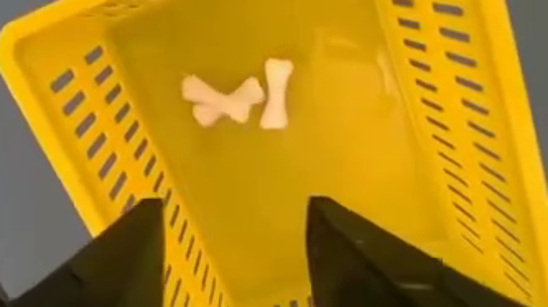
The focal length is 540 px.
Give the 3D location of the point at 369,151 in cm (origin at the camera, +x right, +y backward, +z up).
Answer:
(3.4, -20.2, 0.1)

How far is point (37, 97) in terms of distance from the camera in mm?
125

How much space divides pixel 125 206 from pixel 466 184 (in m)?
0.109

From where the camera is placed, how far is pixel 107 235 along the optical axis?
0.269 feet

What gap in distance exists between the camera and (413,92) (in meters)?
0.188

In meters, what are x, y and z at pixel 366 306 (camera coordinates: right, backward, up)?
(0.013, -0.083, -0.022)

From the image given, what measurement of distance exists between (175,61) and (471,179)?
0.103m

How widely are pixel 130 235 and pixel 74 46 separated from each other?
0.288 feet

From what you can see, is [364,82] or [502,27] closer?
[502,27]

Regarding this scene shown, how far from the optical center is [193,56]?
181mm

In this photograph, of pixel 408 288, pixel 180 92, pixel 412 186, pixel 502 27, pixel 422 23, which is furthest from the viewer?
pixel 412 186

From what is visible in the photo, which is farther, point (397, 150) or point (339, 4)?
point (397, 150)

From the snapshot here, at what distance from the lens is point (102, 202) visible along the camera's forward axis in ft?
0.470

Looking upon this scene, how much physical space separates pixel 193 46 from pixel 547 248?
119mm

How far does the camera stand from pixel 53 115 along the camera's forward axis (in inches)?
5.14

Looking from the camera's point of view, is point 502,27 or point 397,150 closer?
point 502,27

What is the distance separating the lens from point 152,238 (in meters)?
0.083

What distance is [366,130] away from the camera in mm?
198

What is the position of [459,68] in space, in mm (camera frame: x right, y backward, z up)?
(48, -150, 23)

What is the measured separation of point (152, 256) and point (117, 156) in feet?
0.281

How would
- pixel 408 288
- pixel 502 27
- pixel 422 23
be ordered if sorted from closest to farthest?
pixel 408 288, pixel 502 27, pixel 422 23

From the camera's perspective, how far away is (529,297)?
0.572ft

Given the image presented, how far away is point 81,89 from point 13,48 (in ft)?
0.103
